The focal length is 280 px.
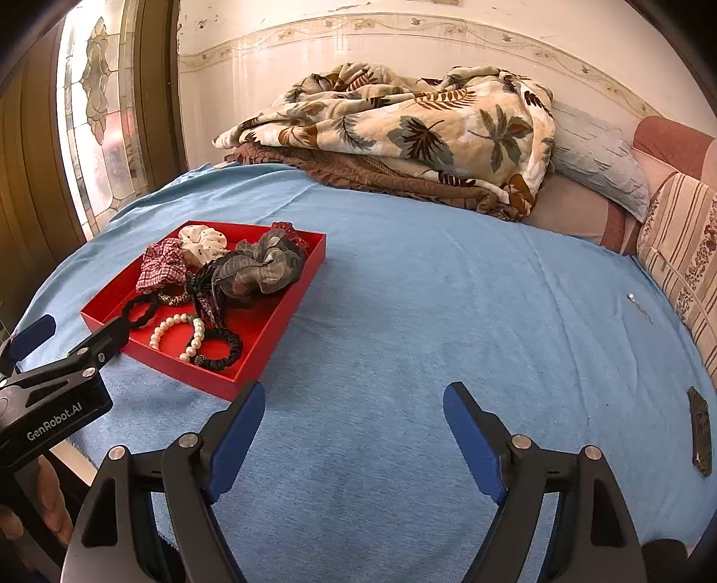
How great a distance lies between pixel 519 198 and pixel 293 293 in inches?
22.27

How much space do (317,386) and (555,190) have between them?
693mm

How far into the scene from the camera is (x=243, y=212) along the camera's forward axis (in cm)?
48.0

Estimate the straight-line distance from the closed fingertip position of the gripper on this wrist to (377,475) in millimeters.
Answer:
85

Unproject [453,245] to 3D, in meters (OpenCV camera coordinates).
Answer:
(0.163, -0.106, 0.420)

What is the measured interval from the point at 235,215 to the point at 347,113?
0.372 m

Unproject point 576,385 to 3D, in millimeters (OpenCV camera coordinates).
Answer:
(239, 81, 216)

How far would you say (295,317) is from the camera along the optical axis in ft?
0.921

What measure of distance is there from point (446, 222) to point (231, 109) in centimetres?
105.6

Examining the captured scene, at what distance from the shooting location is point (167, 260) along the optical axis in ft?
0.884

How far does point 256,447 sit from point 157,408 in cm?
9.8

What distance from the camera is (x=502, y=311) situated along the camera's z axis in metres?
0.303

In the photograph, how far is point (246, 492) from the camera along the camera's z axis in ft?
0.484

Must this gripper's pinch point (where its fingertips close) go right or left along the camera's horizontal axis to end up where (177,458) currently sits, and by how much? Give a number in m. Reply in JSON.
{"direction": "left", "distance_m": 0.054}

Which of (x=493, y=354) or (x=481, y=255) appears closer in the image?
(x=493, y=354)

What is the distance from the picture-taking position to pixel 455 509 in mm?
141

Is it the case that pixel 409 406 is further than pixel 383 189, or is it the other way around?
pixel 383 189

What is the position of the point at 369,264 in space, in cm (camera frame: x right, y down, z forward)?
(2.1, -6.0, 36.0)

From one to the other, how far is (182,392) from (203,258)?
18.9cm

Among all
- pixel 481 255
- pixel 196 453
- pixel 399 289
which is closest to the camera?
pixel 196 453

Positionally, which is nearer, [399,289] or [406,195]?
[399,289]

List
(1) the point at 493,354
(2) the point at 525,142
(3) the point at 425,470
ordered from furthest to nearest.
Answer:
(2) the point at 525,142
(1) the point at 493,354
(3) the point at 425,470

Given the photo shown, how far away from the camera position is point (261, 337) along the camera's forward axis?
0.686 feet

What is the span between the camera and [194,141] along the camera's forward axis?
941mm

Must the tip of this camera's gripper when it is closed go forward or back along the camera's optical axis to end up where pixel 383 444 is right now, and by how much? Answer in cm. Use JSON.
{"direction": "forward", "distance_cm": 5.3}

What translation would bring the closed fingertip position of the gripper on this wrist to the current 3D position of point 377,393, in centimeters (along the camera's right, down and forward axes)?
(1.8, 3.1, 8.8)

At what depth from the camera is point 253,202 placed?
521 millimetres
